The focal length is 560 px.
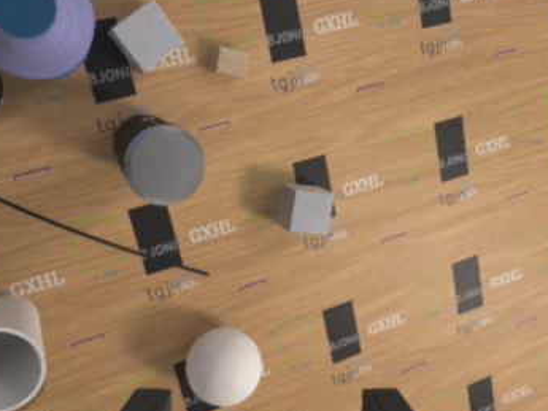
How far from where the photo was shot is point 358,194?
563 mm

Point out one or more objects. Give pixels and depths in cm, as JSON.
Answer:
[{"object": "cube", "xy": [304, 208], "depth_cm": 50.4}, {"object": "bottle", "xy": [29, 16], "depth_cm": 26.1}, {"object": "block", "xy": [146, 37], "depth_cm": 43.0}, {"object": "ball", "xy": [223, 367], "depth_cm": 48.1}, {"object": "can", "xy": [158, 159], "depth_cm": 35.8}]

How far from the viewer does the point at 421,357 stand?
2.072ft

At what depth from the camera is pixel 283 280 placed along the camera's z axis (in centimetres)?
55.5

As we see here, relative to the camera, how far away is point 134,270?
0.505 metres

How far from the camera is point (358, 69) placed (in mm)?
535

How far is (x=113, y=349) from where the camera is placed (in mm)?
513

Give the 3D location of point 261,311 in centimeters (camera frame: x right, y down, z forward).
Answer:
(-1.2, 10.6, 55.4)

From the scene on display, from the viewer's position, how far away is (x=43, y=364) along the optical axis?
40.6 cm

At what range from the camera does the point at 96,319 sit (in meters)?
0.502
